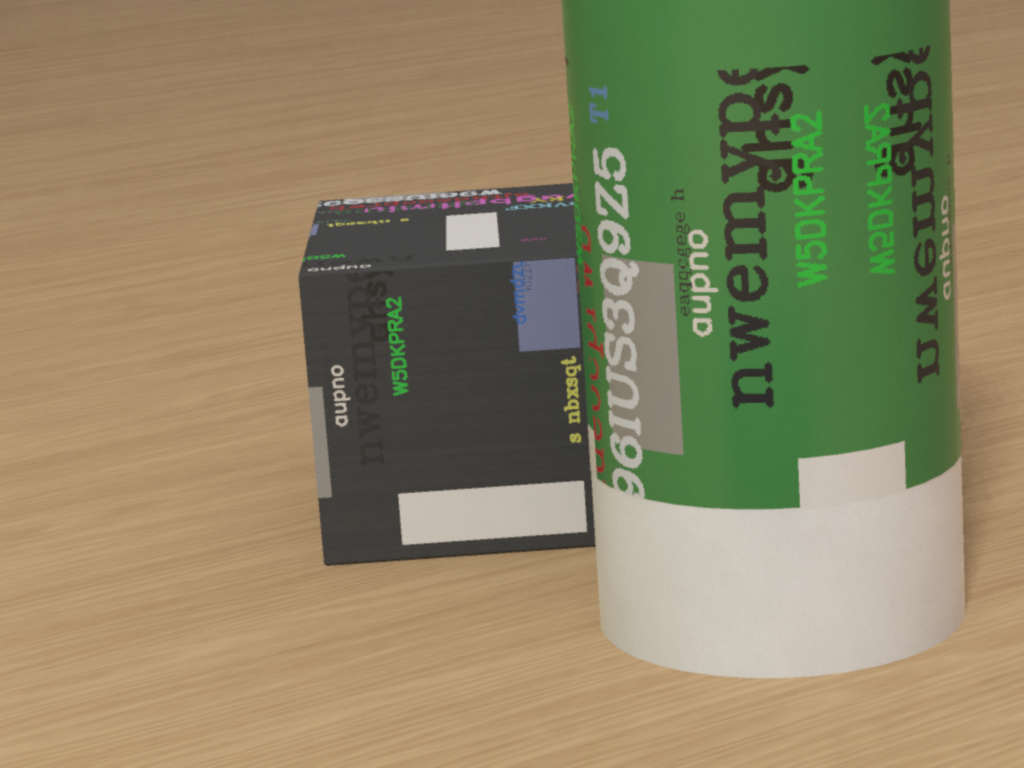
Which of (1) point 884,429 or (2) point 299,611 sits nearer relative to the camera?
(1) point 884,429

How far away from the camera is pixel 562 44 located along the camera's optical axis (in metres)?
1.732

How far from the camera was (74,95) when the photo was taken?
1.649 metres

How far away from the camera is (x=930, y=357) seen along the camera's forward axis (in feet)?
1.948

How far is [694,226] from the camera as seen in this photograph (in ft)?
1.884

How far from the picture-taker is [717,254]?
0.574 metres

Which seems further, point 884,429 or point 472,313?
point 472,313

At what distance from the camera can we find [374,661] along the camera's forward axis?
2.049 ft

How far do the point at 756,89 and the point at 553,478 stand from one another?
0.161m

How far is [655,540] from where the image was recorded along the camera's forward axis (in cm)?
60.1

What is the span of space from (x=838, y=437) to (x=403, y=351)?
0.468 ft

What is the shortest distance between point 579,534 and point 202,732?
144 mm

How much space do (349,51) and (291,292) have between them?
761 millimetres

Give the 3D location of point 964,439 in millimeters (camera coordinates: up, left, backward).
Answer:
(-16, -133, -773)

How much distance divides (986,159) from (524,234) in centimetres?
55.7

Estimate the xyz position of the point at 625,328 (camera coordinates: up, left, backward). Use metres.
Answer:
(0.012, -0.026, -0.593)

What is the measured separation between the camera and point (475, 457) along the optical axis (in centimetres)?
69.0

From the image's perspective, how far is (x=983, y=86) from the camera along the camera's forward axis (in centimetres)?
143.3

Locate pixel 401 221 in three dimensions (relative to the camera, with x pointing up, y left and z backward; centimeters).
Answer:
(4.5, 3.1, -73.7)

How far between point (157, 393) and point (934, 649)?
0.363 m

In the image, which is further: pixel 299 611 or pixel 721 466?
pixel 299 611
